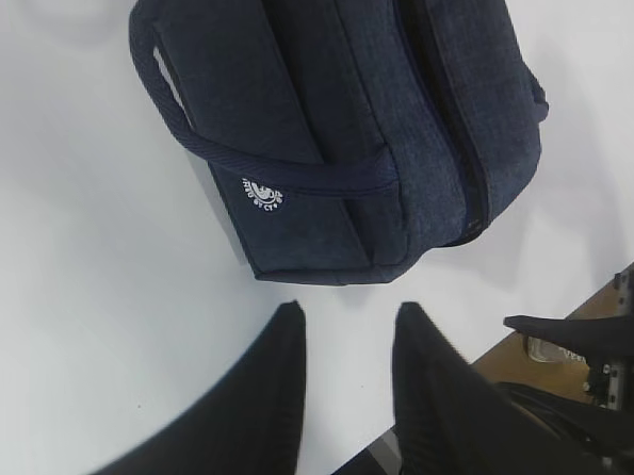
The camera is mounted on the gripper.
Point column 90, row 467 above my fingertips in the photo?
no
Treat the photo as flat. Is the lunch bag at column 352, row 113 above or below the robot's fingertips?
above
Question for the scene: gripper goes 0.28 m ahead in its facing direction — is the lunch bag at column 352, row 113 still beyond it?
no
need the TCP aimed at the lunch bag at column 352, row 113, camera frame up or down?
up
